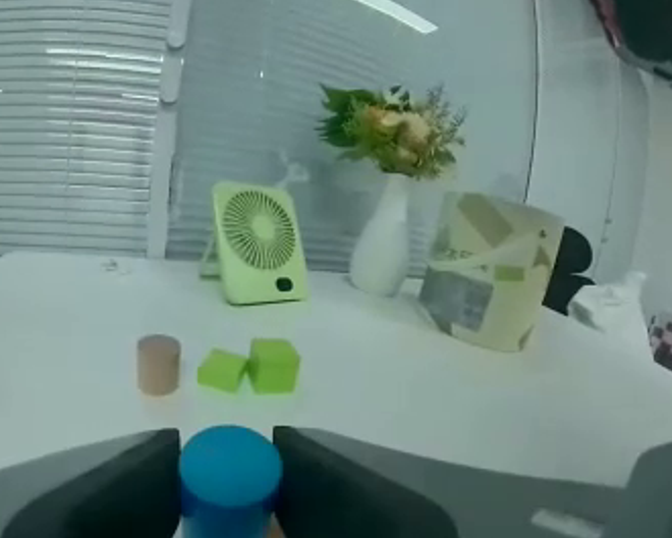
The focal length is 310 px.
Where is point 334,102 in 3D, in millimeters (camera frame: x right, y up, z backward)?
(10, 266, -477)

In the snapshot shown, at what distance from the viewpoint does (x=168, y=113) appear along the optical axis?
1.346ft

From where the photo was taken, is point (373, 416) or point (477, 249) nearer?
point (373, 416)

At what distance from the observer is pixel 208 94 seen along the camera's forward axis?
0.444 metres

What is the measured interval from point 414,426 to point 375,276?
332 millimetres

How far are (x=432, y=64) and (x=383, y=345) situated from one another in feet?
2.211

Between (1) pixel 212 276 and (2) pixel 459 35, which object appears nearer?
(1) pixel 212 276

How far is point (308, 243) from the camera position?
618 millimetres

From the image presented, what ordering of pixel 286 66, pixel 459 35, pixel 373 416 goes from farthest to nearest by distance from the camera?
pixel 459 35
pixel 286 66
pixel 373 416

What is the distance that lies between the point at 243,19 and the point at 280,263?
43.8cm

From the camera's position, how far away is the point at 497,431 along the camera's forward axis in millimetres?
229

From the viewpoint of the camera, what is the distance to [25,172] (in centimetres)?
30.4

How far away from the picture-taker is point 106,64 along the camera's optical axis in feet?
1.104

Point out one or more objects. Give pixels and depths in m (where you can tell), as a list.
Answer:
- green fan [257, 241]: 0.382 m
- blue cylinder [229, 502]
- tan cylinder [159, 363]: 0.161 m

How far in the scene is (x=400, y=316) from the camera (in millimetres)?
451

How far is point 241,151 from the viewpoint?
50.1 cm

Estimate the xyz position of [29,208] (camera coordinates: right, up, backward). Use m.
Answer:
(-0.468, 0.105, -0.320)

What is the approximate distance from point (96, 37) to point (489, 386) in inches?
27.45
